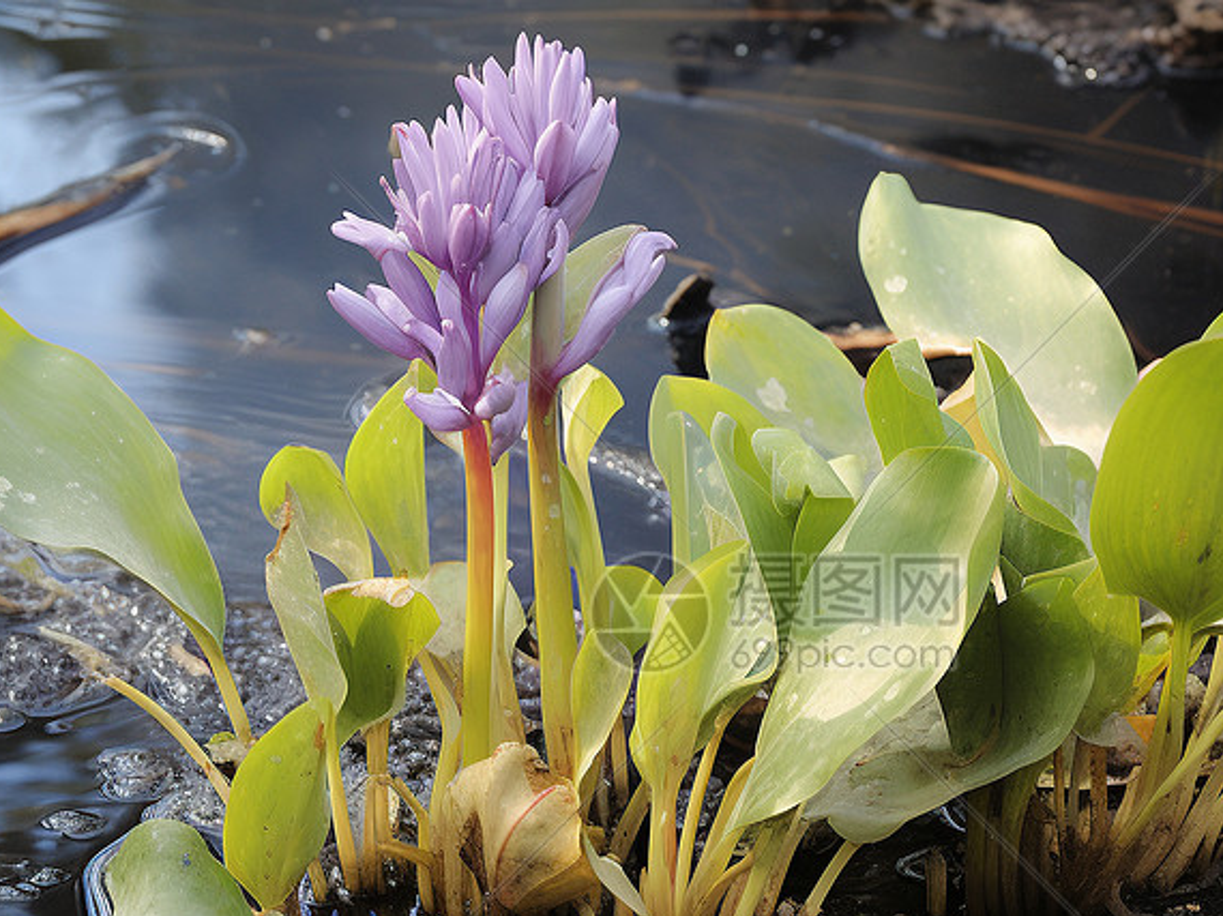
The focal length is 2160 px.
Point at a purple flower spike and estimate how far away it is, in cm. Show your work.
Position in the image: (464, 260)
Opposite edges: (451, 427), (460, 114)
Span in the image = √((460 − 451)² + (427 − 114)²) = 313 px
Real span ≈ 7.7 cm
Depth = focal length × real span ÷ span in the image = 2160 × 7.7 ÷ 313 = 53.1 cm
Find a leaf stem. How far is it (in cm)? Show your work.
Position in the image: (552, 530)
Opposite edges: (543, 282), (561, 771)
Span in the image = √((561 − 543)² + (771 − 282)²) = 489 px
Real span ≈ 13.1 cm
Depth = focal length × real span ÷ span in the image = 2160 × 13.1 ÷ 489 = 57.9 cm
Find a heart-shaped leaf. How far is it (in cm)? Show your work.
Position in the image: (998, 303)
Opposite edges: (865, 202), (1123, 397)
Span in the image = √((1123 − 865)² + (397 − 202)²) = 323 px
Real span ≈ 10.1 cm
Depth = focal length × real span ÷ span in the image = 2160 × 10.1 ÷ 323 = 67.5 cm
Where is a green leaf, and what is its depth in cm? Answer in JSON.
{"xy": [31, 432], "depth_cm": 58.7}
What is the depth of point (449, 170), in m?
0.525
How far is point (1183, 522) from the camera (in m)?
0.535
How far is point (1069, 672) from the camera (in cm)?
54.9
